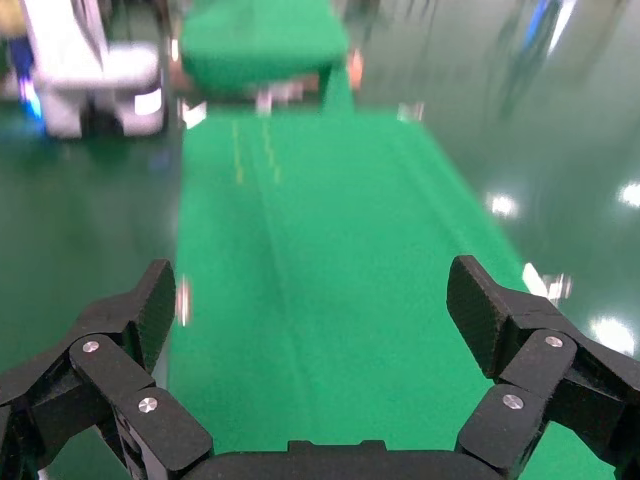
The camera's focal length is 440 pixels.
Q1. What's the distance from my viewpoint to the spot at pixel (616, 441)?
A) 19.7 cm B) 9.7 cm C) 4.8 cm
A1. B

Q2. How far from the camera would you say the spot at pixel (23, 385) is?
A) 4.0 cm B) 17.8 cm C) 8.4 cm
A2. C

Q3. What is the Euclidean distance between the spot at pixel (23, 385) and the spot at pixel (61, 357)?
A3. 1.1 cm

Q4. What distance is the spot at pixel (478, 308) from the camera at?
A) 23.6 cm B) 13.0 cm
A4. B

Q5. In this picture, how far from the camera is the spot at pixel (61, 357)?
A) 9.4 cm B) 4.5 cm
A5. A

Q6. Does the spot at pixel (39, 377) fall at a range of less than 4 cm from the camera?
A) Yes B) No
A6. B

